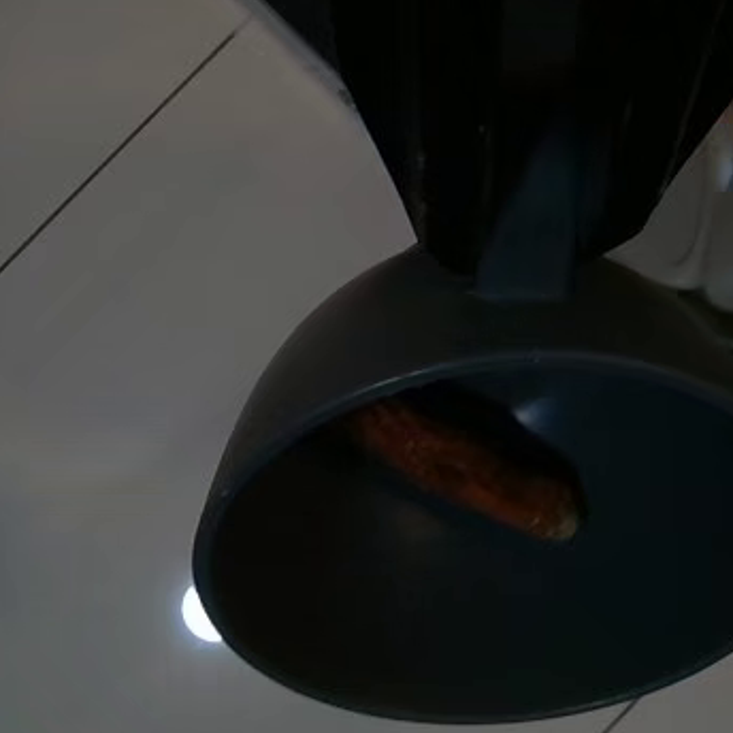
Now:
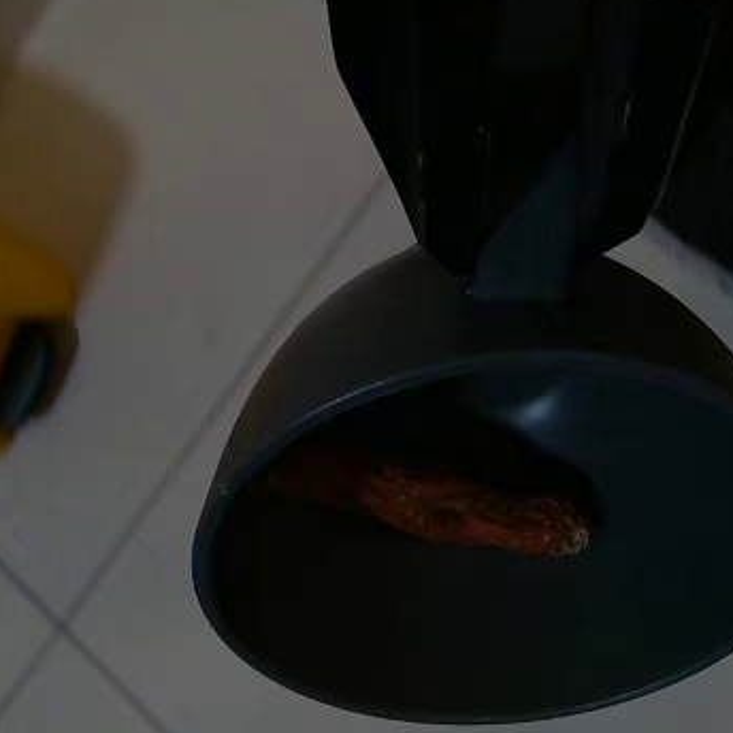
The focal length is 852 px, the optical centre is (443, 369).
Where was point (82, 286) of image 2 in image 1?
out of view
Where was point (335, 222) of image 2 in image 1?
[110, 133]
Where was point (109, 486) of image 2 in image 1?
out of view
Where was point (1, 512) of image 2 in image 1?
out of view
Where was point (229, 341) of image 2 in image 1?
out of view
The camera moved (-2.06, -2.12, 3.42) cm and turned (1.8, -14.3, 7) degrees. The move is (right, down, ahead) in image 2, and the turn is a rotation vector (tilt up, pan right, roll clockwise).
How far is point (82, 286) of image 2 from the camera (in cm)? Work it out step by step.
In image 1: out of view, so can't triangulate
Estimated depth ~ 67.2 cm
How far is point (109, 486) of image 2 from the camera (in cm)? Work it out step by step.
In image 1: out of view, so can't triangulate
Estimated depth ~ 69.8 cm
